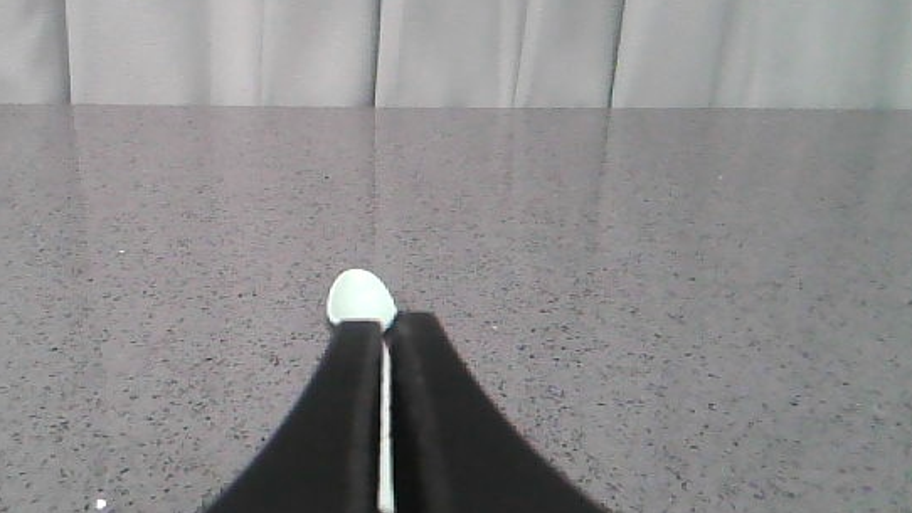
1. The distance from the gripper fingertips to the spoon at (359,296) is what? Roughly is fine.
Estimated at 0.28 m.
